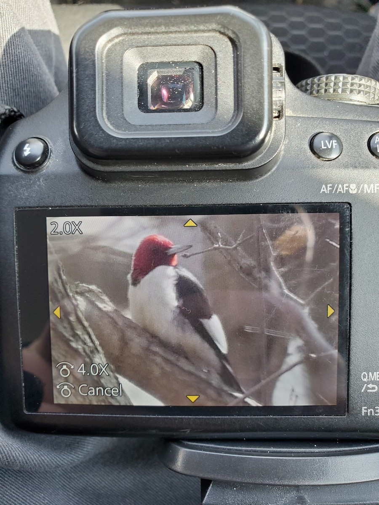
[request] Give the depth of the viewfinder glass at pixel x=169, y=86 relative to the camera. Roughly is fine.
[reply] Approximately 141 millimetres.
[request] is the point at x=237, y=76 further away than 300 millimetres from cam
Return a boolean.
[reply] False
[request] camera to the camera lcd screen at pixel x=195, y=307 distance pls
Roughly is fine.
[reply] Approximately 147 millimetres.
